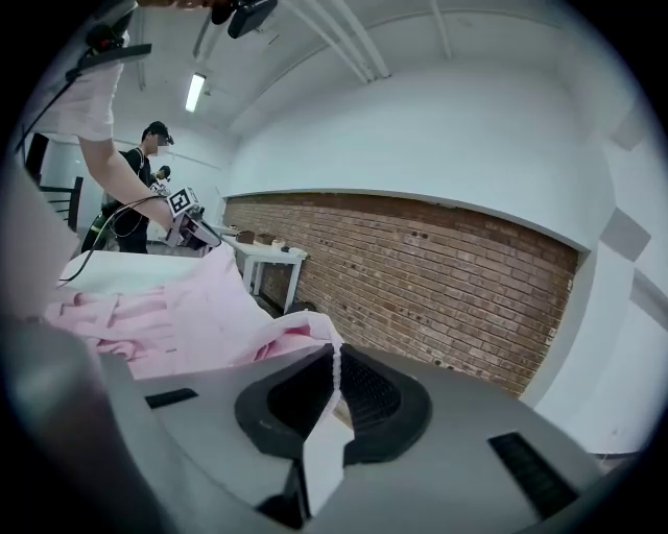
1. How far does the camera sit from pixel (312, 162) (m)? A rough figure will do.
1.41 meters
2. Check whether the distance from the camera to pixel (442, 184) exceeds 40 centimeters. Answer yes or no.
Yes
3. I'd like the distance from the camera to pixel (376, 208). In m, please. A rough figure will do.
1.16 meters
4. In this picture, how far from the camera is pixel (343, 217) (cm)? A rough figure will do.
133 centimeters
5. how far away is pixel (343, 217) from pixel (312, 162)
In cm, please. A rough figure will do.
72 centimeters
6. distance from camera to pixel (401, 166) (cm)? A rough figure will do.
92 centimeters
